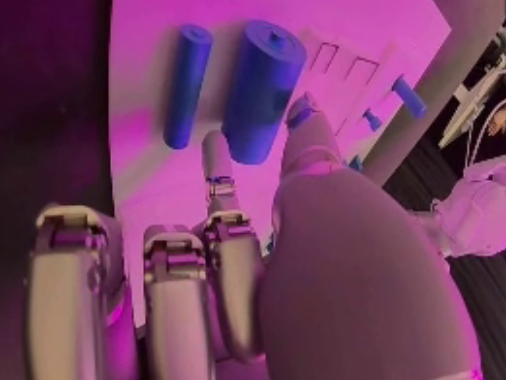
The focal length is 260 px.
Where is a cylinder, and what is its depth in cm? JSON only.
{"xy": [268, 64], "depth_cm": 10.7}
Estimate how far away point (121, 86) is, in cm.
9.7
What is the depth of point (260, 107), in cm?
12.1
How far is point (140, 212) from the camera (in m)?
0.159
